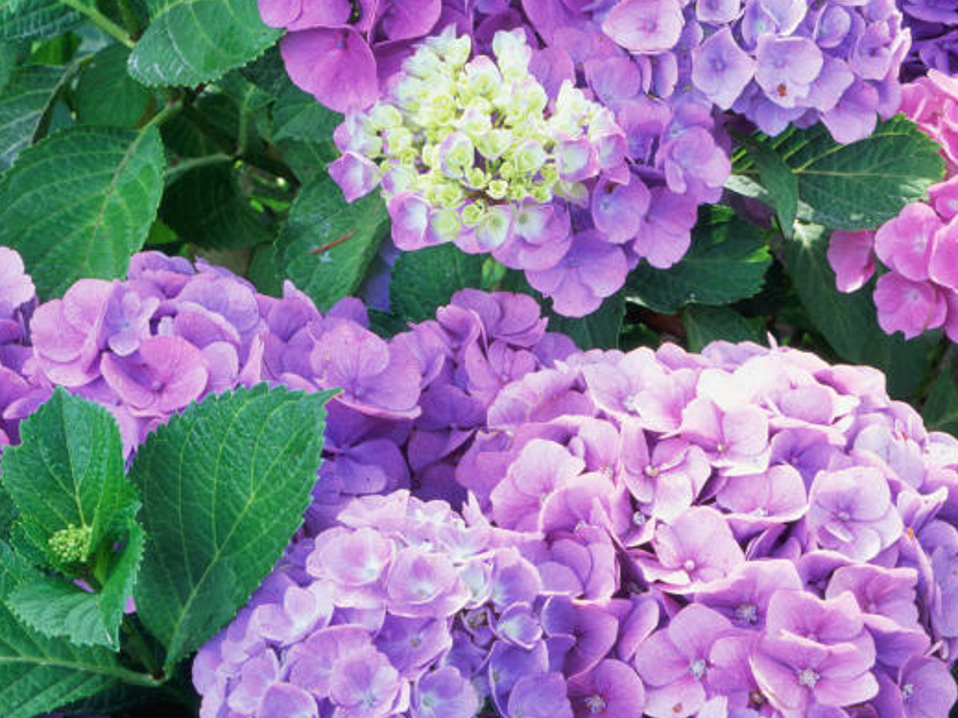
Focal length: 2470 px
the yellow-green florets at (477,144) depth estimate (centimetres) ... 82.2
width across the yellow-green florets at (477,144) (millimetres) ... 98
